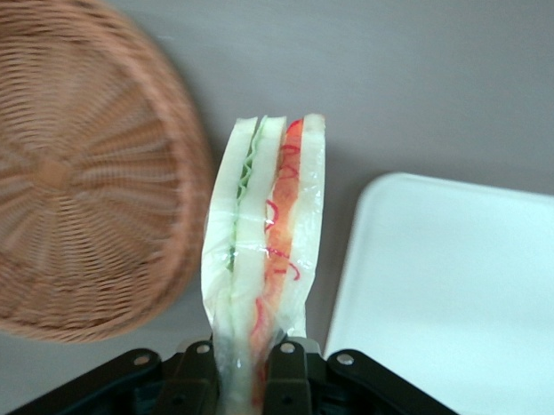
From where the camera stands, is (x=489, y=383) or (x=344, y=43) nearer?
(x=344, y=43)

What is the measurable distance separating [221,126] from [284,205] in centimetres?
18.0

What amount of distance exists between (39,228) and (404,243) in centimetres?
34.0

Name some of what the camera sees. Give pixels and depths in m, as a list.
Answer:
- tray (457,285): 0.323 m
- wrapped sandwich (264,259): 0.130 m
- wicker basket (75,171): 0.305 m

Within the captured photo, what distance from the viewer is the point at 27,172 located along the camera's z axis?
0.31m

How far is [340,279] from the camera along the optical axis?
1.092 ft

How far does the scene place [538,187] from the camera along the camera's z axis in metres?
0.29

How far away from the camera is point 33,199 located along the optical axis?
31.6cm

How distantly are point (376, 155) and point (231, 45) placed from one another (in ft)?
0.50

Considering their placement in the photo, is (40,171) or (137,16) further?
(40,171)

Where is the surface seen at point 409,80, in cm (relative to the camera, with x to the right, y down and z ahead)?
(10.8, -10.3, 27.8)

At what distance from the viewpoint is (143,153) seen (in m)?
0.29

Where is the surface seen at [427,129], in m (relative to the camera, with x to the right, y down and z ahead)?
(0.127, -0.066, 0.288)

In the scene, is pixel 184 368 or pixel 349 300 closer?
pixel 184 368

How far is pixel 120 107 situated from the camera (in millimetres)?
285

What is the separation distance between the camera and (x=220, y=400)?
110 millimetres

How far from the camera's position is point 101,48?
0.26 m

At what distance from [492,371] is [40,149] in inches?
19.01
